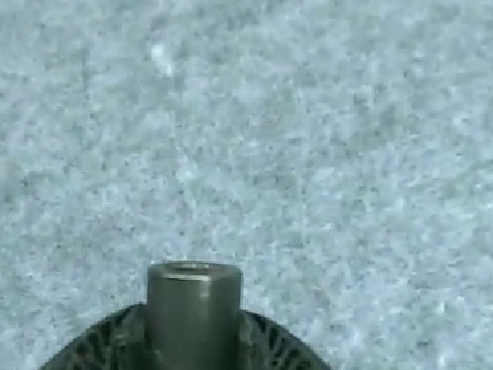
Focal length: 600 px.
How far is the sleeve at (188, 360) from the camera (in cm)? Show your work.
Physical span ≈ 1.8 cm
Endpoints: (145, 360), (238, 362)
Apparent span = sqrt((238 - 145)^2 + (362 - 360)^2) = 93 px
Depth = focal length * physical span / apparent span = 600 * 1.8 / 93 = 11.6 cm
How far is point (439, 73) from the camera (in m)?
0.153
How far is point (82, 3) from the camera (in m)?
0.163
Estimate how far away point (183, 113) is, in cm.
15.9
